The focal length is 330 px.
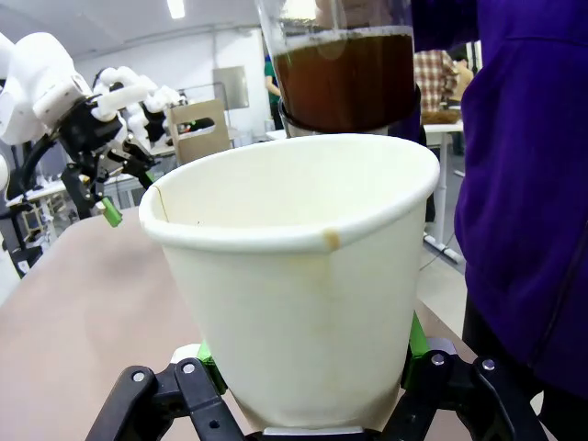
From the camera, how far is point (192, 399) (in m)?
0.08

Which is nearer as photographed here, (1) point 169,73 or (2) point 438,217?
(2) point 438,217

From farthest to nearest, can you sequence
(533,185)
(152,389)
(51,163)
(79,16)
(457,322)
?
1. (51,163)
2. (79,16)
3. (457,322)
4. (533,185)
5. (152,389)

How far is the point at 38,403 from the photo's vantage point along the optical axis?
0.22m

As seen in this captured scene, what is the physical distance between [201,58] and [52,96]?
19.711 feet

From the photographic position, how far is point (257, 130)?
6.04 meters

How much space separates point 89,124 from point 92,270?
0.25m

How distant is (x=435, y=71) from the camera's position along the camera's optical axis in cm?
208.9

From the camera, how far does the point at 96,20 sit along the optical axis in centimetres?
320.4

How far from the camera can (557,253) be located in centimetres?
20.4

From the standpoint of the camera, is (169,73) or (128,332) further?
(169,73)

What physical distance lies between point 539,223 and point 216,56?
628.9 cm

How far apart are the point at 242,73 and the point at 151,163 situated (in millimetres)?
5853

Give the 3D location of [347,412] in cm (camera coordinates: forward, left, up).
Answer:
(8.8, -1.6, -5.4)

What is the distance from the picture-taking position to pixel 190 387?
88 mm

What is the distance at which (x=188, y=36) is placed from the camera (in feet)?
17.00

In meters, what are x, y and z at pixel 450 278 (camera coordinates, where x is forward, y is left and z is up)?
(1.866, -0.949, -0.309)

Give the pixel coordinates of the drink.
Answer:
(344,77)
